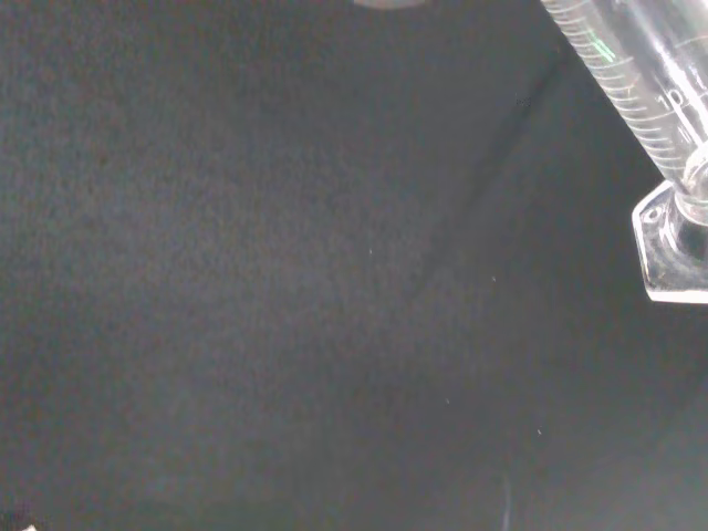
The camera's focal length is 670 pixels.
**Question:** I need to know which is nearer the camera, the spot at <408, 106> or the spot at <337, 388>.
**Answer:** spot at <408, 106>

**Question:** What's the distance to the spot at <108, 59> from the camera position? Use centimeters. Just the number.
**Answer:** 25.8

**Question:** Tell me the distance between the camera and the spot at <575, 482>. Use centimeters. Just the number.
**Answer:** 44.5

